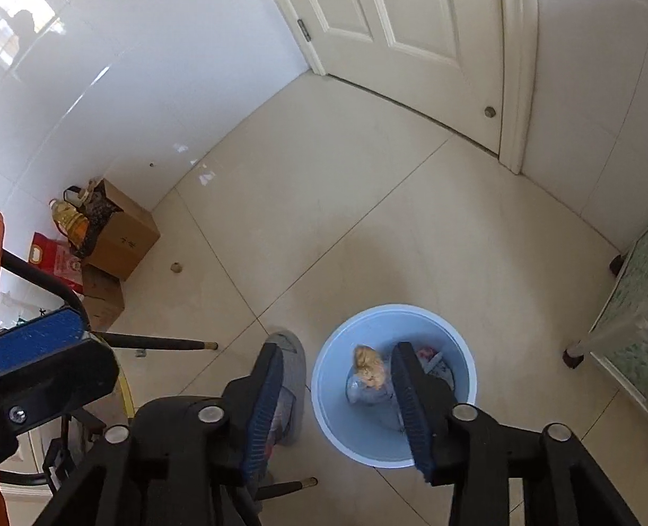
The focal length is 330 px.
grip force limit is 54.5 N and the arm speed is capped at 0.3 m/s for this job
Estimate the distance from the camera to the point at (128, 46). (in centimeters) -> about 81.0 centimetres
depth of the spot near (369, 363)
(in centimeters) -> about 61.3 centimetres
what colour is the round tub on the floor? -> light blue
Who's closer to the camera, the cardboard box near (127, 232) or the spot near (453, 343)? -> the spot near (453, 343)
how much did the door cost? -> can't tell from a photo
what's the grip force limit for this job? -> 54.5 N
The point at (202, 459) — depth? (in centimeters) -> about 6.0 centimetres
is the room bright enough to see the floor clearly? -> yes, it's well lit
